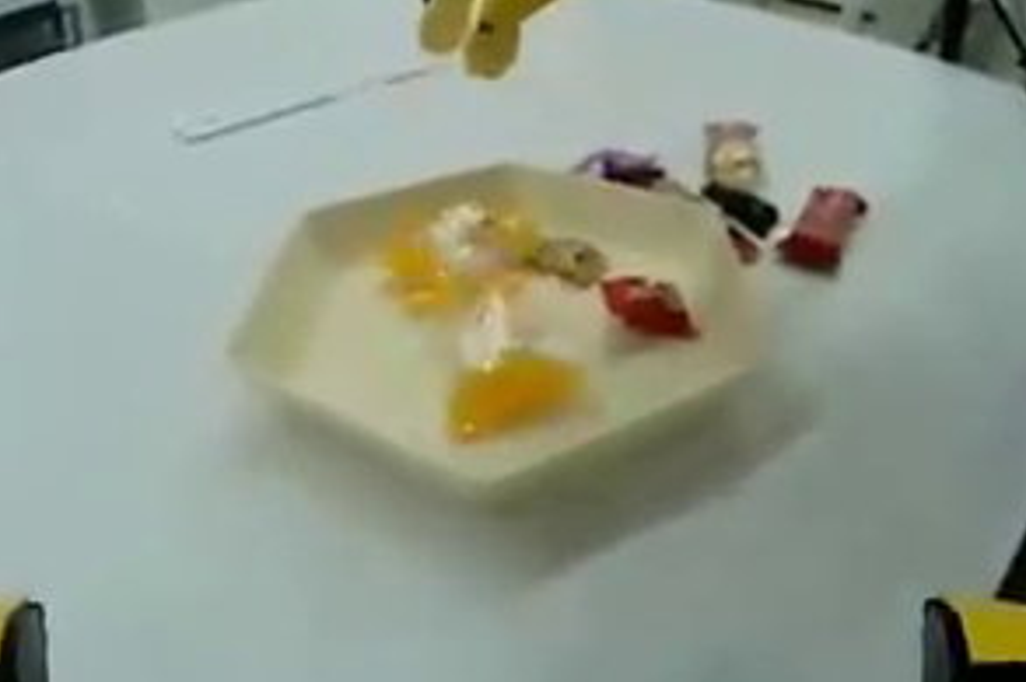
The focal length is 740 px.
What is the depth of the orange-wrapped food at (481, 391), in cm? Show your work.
True size ≈ 4.3 cm
Edges: (450, 422), (534, 342)
Size in pixels = √((534 − 450)² + (422 − 342)²) = 116 px
Depth = focal length × true size / size in pixels = 740 × 4.3 / 116 = 27.4 cm
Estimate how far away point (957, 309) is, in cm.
31.9
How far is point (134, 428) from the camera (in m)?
0.280
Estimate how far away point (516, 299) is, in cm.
33.5
